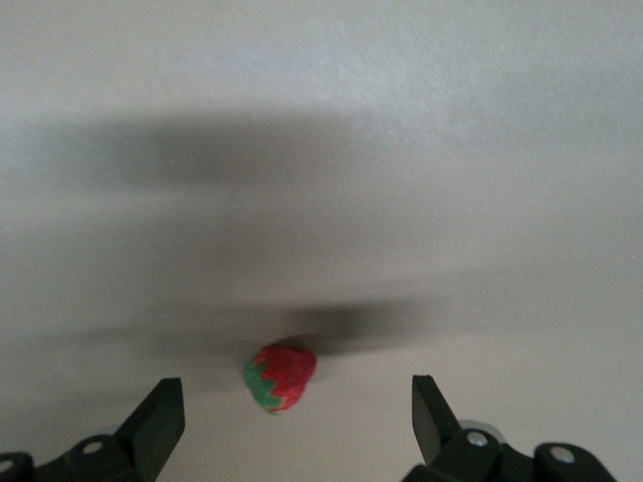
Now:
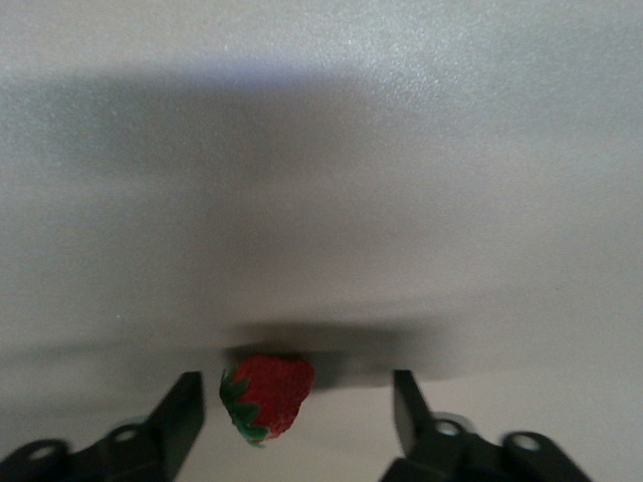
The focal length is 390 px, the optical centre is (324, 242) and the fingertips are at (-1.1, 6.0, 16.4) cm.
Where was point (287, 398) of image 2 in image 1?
[296, 377]
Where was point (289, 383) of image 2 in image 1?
[296, 366]
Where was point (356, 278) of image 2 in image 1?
[352, 265]
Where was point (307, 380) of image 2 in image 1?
[312, 364]
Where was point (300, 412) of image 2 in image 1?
[309, 386]
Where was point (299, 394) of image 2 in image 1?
[306, 374]
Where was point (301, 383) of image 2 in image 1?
[307, 366]
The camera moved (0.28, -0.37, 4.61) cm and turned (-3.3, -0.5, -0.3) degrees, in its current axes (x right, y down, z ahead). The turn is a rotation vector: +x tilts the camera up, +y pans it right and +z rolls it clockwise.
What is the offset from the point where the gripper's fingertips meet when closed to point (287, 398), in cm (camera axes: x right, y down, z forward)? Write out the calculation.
Match in image 1: (296, 377)
Lens distortion: small
Corrected for the turn = (296, 377) rotated by (3.3, 0.5, 0.3) degrees = (299, 352)
Parallax in y = 352 − 398 = -46 px
Pixels from centre = 352 − 242 = 110 px
Depth = (focal length × move down − pixels from centre × move ahead) / parallax = (390 × (-0.37) − 110 × 4.61) / (-46) = (-144.3 − 507.1) / (-46) = -651.4 / (-46) = 14.2 cm
Right of the camera = (x − centre x) × depth / focal length = (287 − 324) × 14.2 / 390 = -1.3 cm
Down from the camera = (y − centre y) × depth / focal length = (398 − 242) × 14.2 / 390 = 5.7 cm
Offset = (right, down, depth) − fingertips = (-1.3, 5.7, 14.2) − (-1.1, 6.0, 16.4) = (-0.2, -0.3, -2.2) cm
Is that point where the fingertips would close? yes
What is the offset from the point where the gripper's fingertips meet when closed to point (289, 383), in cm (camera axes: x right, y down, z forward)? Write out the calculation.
Match in image 1: (296, 366)
Lens distortion: small
Corrected for the turn = (296, 366) rotated by (3.3, 0.5, 0.3) degrees = (299, 341)
Parallax in y = 341 − 383 = -42 px
Pixels from centre = 341 − 242 = 99 px
Depth = (focal length × move down − pixels from centre × move ahead) / parallax = (390 × (-0.37) − 99 × 4.61) / (-42) = (-144.3 − 456.39) / (-42) = -600.69 / (-42) = 14.3 cm
Right of the camera = (x − centre x) × depth / focal length = (289 − 324) × 14.3 / 390 = -1.3 cm
Down from the camera = (y − centre y) × depth / focal length = (383 − 242) × 14.3 / 390 = 5.2 cm
Offset = (right, down, depth) − fingertips = (-1.3, 5.2, 14.3) − (-1.1, 6.0, 16.4) = (-0.2, -0.8, -2.1) cm
Is that point where the fingertips would close? maybe
